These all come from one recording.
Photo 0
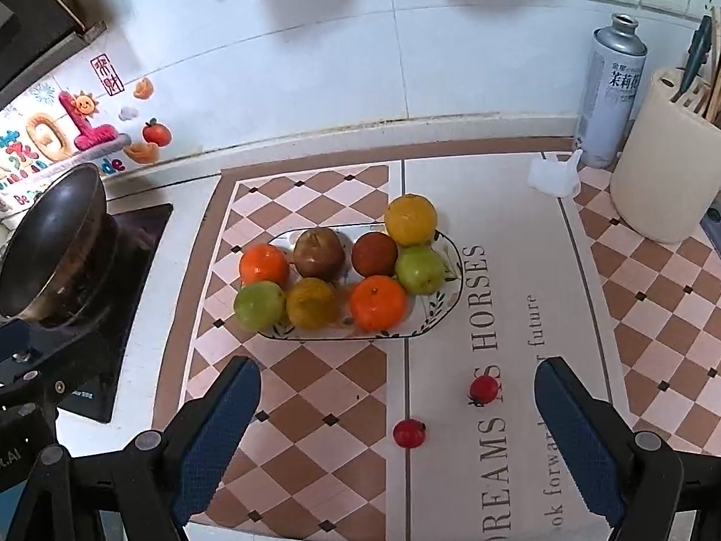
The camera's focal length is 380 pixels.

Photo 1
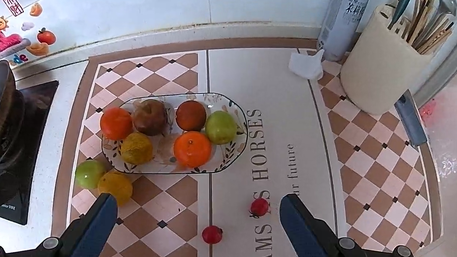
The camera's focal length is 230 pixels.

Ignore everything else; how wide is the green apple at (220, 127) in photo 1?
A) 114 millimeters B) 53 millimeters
B
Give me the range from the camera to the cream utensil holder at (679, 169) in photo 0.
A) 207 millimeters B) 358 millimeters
B
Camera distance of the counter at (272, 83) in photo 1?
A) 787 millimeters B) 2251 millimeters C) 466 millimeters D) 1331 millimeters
C
